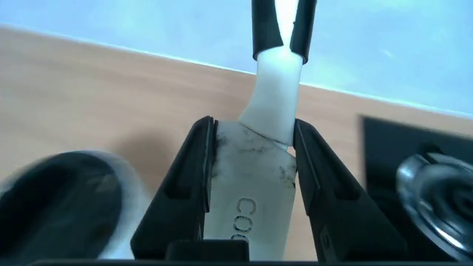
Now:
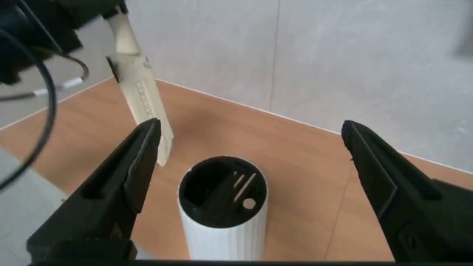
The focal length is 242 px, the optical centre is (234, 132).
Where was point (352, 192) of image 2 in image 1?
hidden
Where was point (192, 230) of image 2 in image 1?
out of view
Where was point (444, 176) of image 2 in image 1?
[373, 117]
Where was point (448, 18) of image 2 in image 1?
out of view
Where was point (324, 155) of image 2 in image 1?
hidden
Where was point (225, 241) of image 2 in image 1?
out of view
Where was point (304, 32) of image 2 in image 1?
out of view
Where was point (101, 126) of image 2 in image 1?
out of view
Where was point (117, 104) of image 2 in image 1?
out of view
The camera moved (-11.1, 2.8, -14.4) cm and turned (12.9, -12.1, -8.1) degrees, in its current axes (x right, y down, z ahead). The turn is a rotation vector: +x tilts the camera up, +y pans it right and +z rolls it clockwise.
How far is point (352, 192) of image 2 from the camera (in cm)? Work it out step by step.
In image 1: hidden, so can't triangulate
Depth ≈ 65.2 cm
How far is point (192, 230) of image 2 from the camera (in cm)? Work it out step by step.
In image 1: out of view, so can't triangulate
Depth ≈ 37.0 cm
